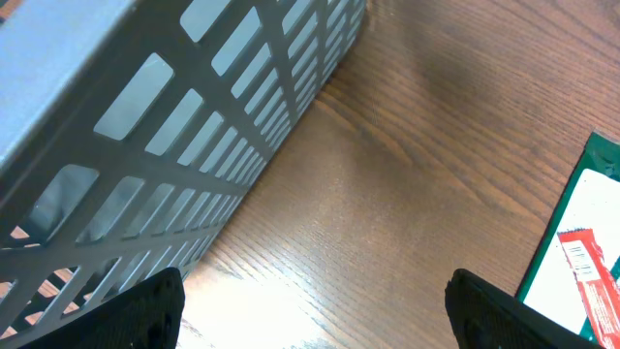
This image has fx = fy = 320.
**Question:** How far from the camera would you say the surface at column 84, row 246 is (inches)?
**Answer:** 4.8 inches

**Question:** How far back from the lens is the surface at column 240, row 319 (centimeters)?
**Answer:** 29.9 centimeters

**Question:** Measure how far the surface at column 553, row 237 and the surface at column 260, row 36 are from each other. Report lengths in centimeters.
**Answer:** 30.7 centimeters

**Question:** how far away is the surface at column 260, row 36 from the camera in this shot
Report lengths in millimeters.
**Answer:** 145 millimeters

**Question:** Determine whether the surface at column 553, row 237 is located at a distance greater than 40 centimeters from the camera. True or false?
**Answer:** false

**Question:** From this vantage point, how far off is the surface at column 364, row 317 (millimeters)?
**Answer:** 291 millimeters

